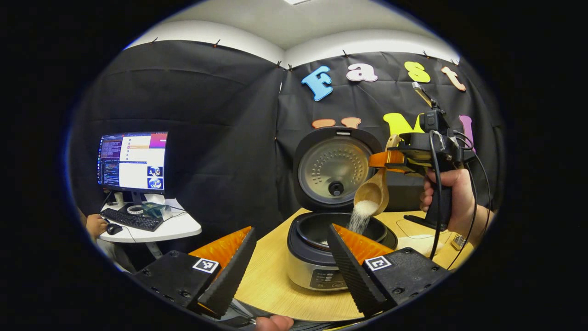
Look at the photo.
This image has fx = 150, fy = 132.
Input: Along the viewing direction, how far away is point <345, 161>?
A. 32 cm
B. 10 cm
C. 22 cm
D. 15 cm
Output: A
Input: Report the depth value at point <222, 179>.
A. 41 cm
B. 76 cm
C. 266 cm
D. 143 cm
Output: B
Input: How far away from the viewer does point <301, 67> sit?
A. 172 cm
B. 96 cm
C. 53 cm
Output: B
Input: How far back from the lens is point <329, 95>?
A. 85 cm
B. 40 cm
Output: A
